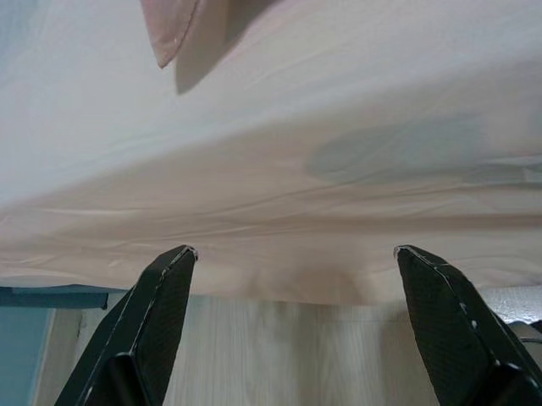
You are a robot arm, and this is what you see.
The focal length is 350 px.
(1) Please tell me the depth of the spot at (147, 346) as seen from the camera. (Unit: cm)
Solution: 7.2 centimeters.
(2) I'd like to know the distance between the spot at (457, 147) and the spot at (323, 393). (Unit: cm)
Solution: 49.0 centimeters.
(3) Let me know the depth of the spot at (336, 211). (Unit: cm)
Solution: 18.5 centimeters.
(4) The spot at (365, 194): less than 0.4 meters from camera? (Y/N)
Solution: Y.
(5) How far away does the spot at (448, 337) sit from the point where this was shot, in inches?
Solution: 3.1 inches.
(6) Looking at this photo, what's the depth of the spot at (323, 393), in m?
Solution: 0.518 meters.
